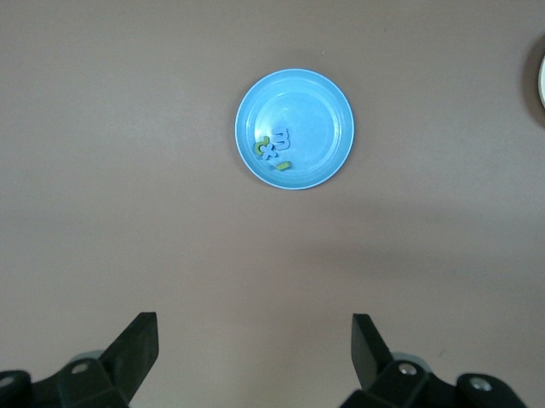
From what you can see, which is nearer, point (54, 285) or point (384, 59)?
point (384, 59)

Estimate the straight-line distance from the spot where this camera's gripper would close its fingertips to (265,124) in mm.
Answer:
458

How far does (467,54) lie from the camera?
55.6cm

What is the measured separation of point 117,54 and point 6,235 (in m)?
0.40

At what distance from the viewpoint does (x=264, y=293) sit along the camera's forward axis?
24.58 inches

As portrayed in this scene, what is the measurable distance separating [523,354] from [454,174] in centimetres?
38.2

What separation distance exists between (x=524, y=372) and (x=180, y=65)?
2.847 feet

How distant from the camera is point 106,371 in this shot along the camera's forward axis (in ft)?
0.35

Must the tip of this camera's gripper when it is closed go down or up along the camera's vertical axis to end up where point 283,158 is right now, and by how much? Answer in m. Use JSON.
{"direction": "up", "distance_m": 0.149}

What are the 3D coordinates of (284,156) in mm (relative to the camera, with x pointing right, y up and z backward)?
(17, 89, -581)

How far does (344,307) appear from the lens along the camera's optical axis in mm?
626

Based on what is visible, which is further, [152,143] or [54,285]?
[54,285]

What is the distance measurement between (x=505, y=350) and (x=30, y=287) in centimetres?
92.6

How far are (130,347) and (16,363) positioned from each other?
750mm

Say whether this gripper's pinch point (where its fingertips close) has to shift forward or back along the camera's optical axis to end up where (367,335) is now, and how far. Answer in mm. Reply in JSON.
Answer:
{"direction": "back", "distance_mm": 36}

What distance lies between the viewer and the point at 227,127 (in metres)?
0.58

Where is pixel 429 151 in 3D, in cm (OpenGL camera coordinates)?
(27.3, 9.9, -58.1)

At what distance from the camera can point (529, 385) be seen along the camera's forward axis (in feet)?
2.11

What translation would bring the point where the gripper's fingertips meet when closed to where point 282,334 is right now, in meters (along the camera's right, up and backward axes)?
(0.024, -0.183, -0.472)

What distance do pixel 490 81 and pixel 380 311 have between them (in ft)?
1.49

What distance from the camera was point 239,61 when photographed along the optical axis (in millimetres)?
563

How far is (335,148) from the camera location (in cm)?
57.3

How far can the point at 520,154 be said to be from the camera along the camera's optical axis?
22.81 inches

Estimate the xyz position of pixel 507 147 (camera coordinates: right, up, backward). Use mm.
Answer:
(410, 107, -578)

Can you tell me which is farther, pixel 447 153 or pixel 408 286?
pixel 408 286
